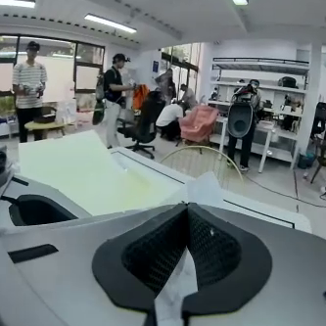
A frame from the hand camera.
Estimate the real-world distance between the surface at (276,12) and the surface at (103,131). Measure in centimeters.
I'd say 447.3 centimeters.
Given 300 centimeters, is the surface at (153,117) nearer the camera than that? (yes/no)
Yes.
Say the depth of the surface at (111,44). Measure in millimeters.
Maybe 3650 millimeters.
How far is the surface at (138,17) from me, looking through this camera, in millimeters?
The depth is 2177 millimeters.
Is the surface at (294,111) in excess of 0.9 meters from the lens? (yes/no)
Yes.
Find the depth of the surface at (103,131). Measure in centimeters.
Roughly 358.4 centimeters from the viewpoint.
